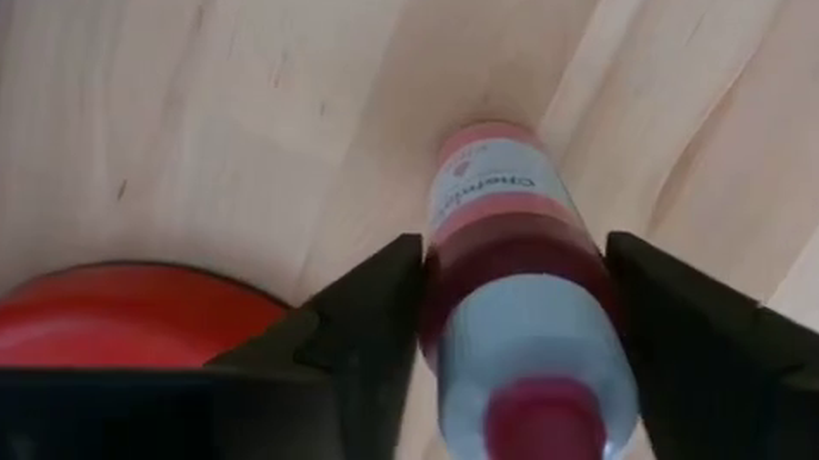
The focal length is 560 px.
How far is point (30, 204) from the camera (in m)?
0.160
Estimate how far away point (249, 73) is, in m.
0.151
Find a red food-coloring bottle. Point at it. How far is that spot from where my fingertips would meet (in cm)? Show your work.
Where the fingertips would meet: at (517, 252), depth ~ 11.0 cm
Red food-coloring bottle: at (523, 350), depth ~ 7.1 cm
Ahead = object depth - fingertip depth = 7.1 - 11.0 = -3.9 cm
Right of the fingertips ~ -0.3 cm
Down from the fingertips ~ 0.6 cm
Straight-line distance = sqrt(ahead**2 + right**2 + down**2) = sqrt((-3.9)**2 + (-0.3)**2 + 0.6**2) = 4.0 cm
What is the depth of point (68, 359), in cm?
14.8
